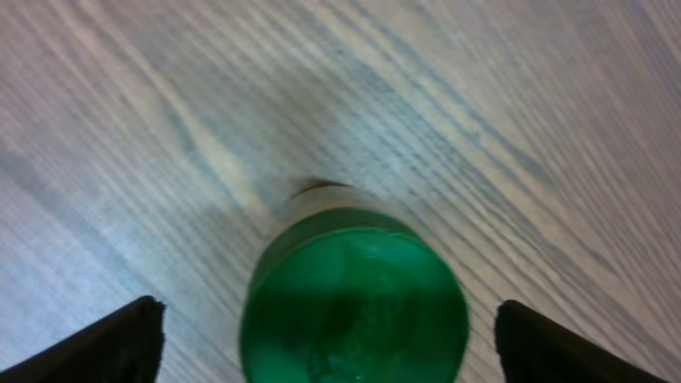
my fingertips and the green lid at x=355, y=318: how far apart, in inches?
Approximately 0.3 in.
